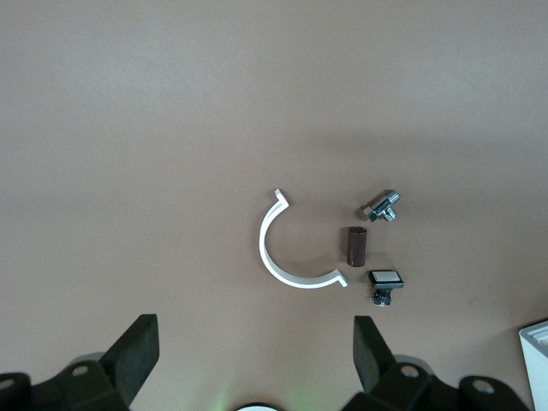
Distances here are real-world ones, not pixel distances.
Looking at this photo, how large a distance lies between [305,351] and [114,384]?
1.835ft

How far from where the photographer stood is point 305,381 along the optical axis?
64.4 cm

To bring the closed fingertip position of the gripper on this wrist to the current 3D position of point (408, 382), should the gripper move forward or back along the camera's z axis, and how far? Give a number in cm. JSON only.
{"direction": "back", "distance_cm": 6.5}

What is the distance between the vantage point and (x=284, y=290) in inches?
22.89

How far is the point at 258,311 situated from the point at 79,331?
330mm

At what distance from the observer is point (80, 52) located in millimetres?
460

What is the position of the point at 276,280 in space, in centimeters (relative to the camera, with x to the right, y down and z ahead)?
(-0.1, 12.3, 57.5)

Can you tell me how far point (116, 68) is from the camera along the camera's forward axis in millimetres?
467

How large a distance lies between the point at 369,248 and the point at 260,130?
0.266 m

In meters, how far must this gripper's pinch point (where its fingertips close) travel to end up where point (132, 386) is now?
0.059

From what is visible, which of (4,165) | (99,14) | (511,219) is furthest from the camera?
(511,219)

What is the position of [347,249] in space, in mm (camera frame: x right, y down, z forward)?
(119, 68, 560)

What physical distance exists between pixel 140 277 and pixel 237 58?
39.0cm

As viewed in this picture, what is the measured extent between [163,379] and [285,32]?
0.646 m

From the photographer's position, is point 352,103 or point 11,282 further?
point 11,282

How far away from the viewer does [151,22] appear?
0.450m

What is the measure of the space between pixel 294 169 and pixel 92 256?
0.367 meters

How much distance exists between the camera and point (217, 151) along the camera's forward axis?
50.6cm

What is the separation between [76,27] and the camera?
450mm

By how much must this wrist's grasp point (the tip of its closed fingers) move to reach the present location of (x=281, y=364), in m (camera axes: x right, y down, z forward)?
(0.019, 0.234, 0.466)

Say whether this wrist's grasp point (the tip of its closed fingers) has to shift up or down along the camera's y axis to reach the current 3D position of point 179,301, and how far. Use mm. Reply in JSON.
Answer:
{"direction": "down", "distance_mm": 101}

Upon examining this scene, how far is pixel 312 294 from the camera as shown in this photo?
58.5cm

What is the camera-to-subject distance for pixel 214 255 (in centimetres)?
55.9

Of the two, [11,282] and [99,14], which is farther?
[11,282]

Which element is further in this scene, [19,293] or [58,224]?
[19,293]

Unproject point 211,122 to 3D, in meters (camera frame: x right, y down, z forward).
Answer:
(-0.096, -0.128, 0.493)

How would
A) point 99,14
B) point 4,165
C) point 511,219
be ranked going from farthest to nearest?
point 511,219 → point 4,165 → point 99,14
